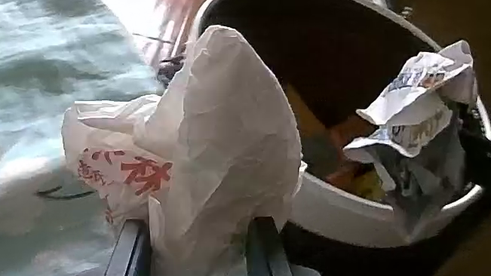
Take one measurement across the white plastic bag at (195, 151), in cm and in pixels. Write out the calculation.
Real size: about 5.6 cm
Endpoints: (110, 213), (281, 89)
Size in the image = sqrt((281 - 110)^2 + (213 - 89)^2) = 211 px
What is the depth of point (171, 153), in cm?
11.9
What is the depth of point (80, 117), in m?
0.14
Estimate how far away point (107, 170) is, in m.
0.13
